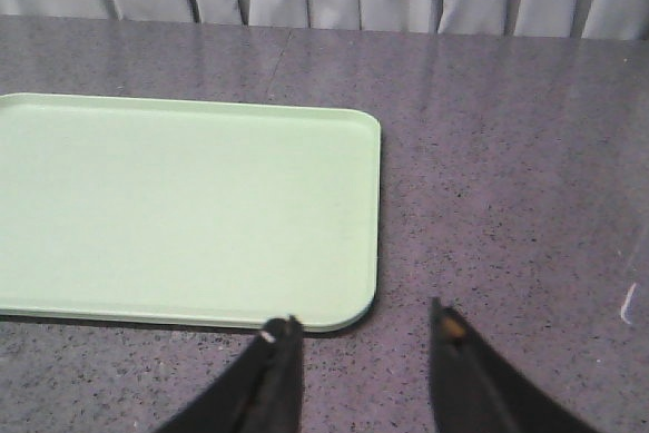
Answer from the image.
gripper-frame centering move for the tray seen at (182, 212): 0.13 m left / 0.08 m down
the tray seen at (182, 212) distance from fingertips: 0.33 m
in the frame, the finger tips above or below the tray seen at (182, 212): below
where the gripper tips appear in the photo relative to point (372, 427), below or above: above
